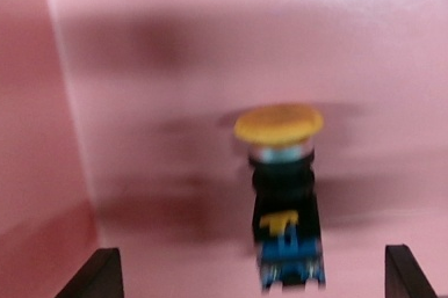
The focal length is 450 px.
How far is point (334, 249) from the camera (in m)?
0.221
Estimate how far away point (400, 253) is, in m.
0.147
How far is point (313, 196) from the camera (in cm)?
18.9
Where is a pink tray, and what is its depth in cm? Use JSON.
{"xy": [15, 110], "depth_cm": 17.6}
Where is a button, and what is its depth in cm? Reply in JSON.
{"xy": [280, 197], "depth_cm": 18.2}
